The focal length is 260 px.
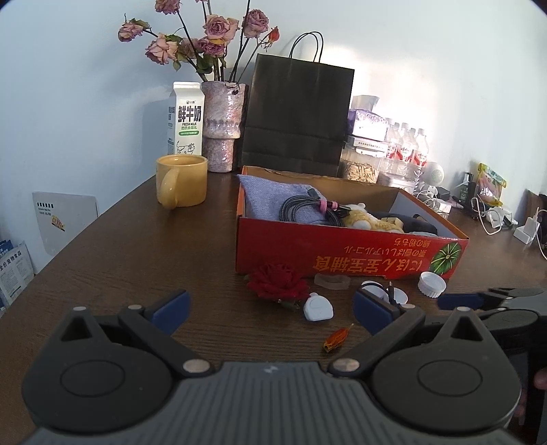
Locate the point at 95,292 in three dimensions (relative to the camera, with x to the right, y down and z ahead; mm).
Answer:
(-184, 67, 214)

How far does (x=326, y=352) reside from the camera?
198 mm

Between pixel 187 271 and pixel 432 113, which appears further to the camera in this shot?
pixel 432 113

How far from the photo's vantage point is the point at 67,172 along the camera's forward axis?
28.98 inches

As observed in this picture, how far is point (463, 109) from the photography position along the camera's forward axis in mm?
646

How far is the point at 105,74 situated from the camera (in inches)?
23.51

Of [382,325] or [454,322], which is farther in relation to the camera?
[382,325]

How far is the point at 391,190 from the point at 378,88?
0.388m

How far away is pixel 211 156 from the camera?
63.5 cm

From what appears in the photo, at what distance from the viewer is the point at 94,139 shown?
0.694 m

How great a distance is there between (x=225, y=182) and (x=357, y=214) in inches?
13.63

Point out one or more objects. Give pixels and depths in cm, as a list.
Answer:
- yellow mug (182, 180): 40.1 cm
- red cardboard box (342, 253): 27.5 cm
- orange wrapper (337, 341): 20.0 cm
- black paper bag (296, 113): 58.8 cm
- larger white cap (431, 283): 28.0 cm
- milk carton (185, 118): 53.1 cm

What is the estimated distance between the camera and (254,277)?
0.794 feet

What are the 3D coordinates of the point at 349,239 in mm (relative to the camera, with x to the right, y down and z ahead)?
(84, 12, 266)

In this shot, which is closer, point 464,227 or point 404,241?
point 404,241

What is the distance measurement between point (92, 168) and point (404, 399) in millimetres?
1002

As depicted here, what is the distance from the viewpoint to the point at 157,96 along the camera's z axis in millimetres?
649

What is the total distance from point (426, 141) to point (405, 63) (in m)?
0.263
